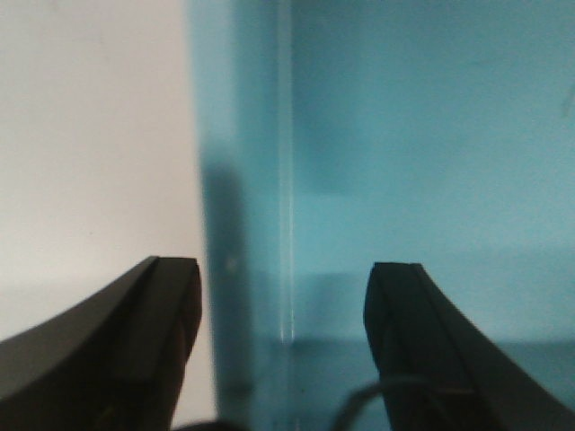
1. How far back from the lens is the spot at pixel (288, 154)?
About 170 millimetres
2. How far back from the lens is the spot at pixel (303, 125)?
About 166 millimetres
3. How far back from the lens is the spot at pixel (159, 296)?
About 97 millimetres
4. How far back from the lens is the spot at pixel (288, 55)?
About 160 millimetres
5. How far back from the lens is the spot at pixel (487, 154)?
About 164 millimetres
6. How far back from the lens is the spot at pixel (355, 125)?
About 164 millimetres
